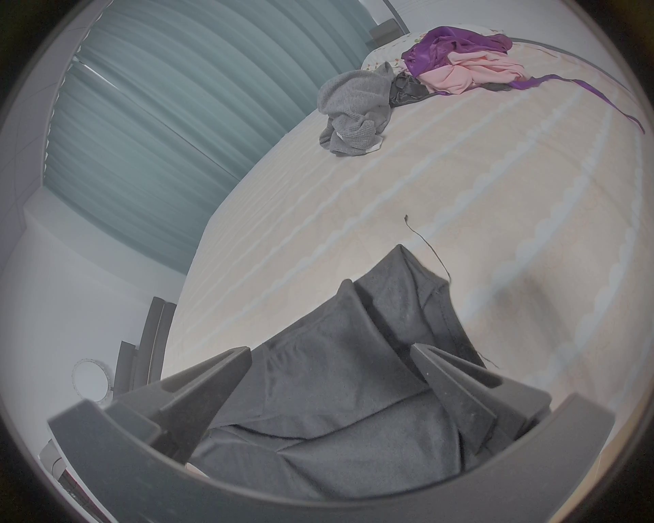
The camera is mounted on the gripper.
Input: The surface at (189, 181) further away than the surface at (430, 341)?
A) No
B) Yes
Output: B) Yes
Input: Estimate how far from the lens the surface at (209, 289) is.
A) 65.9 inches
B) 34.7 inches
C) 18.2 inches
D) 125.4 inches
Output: C) 18.2 inches
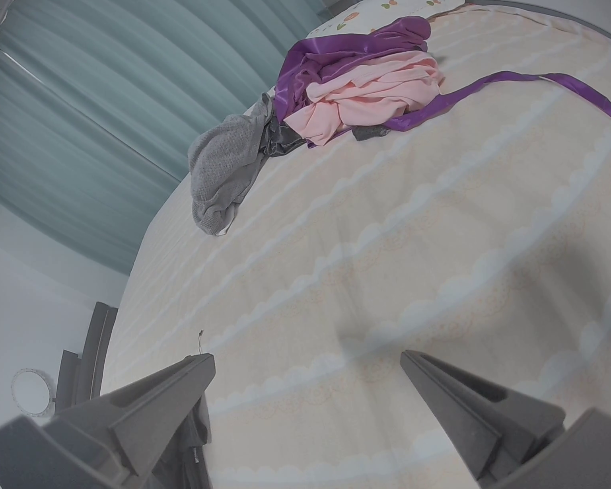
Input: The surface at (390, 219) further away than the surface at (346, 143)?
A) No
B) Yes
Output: A) No
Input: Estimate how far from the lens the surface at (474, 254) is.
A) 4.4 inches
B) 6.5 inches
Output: A) 4.4 inches
